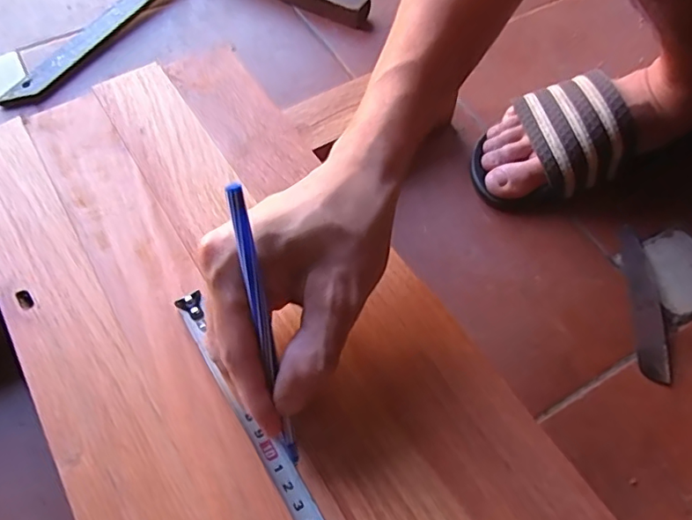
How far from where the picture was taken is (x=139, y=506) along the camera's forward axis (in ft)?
0.84

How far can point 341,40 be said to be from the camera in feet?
2.00

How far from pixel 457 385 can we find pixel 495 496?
0.185 feet

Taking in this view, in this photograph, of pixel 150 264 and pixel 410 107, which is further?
pixel 150 264

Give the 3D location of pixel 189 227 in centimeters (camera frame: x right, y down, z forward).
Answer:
(-10.2, -2.1, 34.4)

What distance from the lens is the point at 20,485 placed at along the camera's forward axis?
36.1 cm

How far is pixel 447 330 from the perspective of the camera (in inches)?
11.75

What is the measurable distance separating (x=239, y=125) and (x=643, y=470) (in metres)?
0.37

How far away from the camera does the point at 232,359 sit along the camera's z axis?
0.23m

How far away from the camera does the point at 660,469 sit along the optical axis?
36.7cm

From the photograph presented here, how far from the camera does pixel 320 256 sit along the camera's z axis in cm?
23.4

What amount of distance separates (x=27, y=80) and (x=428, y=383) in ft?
1.70

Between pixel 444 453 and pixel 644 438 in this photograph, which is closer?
pixel 444 453

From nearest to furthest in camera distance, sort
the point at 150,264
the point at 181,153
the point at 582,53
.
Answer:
the point at 150,264 → the point at 181,153 → the point at 582,53

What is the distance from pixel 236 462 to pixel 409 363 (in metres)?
0.10

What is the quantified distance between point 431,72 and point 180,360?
208 mm

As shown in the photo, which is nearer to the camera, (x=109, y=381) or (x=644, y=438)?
(x=109, y=381)

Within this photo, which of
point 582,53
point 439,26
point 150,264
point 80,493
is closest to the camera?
point 80,493

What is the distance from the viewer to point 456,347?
11.55 inches

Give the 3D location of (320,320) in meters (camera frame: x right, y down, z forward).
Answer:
(-0.011, 0.027, 0.233)

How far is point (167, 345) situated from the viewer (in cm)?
30.1

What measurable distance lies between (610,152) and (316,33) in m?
0.35

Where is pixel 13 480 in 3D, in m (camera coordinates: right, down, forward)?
(-0.228, 0.151, 0.363)
